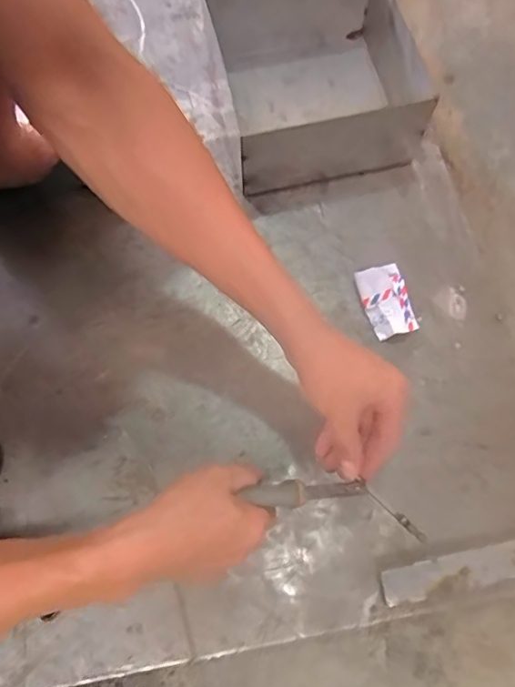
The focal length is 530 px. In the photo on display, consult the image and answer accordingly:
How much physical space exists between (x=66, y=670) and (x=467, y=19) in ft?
2.899

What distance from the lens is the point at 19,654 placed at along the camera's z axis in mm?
469

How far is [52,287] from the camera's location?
0.571 m

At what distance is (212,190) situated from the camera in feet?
1.209

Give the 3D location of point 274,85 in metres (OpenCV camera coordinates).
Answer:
(0.020, -0.314, 0.640)

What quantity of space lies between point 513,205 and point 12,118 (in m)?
0.562

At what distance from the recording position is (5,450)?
52.2 cm

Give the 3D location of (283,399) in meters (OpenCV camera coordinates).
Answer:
(0.026, 0.055, 0.533)

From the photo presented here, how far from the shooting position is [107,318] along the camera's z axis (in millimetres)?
561

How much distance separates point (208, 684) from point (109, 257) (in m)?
0.431

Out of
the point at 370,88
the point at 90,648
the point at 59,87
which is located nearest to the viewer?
the point at 59,87

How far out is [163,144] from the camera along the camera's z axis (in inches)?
13.85

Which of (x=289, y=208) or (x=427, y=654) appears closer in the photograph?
(x=427, y=654)

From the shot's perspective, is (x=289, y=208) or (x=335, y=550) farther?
(x=289, y=208)

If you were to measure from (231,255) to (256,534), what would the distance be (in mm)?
205

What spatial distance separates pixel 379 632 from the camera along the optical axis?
50.0cm

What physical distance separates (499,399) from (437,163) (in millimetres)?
284

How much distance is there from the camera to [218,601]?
475mm

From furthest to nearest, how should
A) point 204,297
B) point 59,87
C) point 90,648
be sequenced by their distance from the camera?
point 204,297 → point 90,648 → point 59,87

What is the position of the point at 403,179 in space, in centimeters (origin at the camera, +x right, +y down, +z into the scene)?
(16.8, -18.8, 61.0)

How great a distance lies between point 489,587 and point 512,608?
0.068 meters

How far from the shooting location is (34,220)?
57.1 centimetres

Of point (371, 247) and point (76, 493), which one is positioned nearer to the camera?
point (76, 493)
